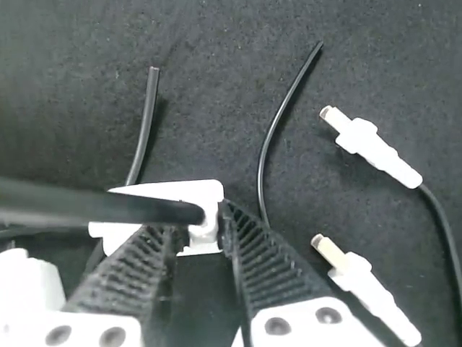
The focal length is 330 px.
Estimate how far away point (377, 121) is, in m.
0.15
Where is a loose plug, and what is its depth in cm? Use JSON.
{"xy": [368, 144], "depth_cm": 13.6}
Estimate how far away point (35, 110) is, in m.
0.16
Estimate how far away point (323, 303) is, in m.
0.08
